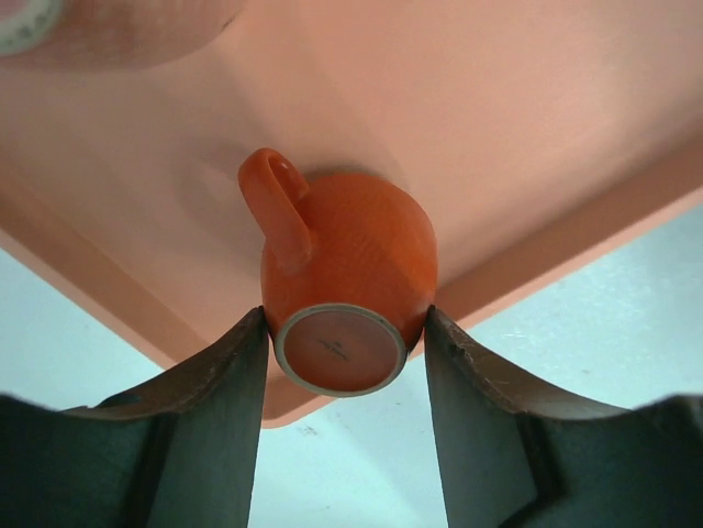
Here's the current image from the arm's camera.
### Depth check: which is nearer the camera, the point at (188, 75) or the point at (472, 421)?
The point at (472, 421)

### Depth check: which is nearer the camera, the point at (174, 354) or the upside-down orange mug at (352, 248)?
The upside-down orange mug at (352, 248)

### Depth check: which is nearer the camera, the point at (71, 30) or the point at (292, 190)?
The point at (71, 30)

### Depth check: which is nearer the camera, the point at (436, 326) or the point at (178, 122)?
The point at (436, 326)

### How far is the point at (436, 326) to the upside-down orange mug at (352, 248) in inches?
About 1.3 inches

